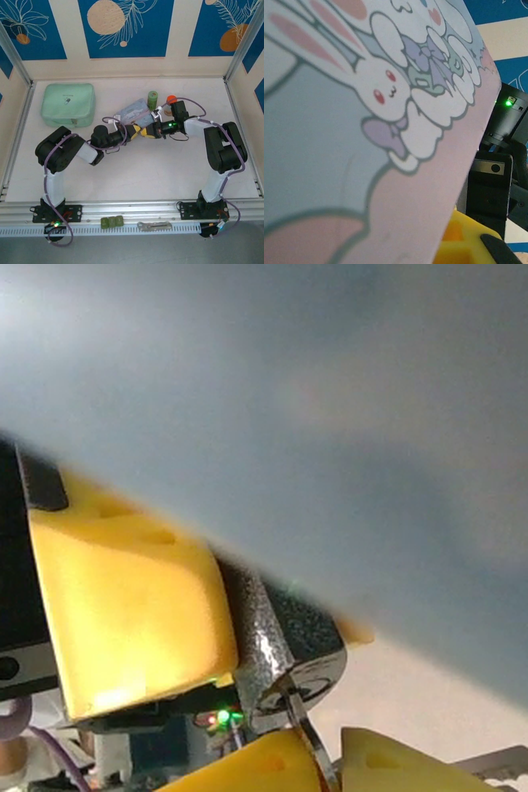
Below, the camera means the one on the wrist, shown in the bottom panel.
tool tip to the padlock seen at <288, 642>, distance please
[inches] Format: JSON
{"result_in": 0.9}
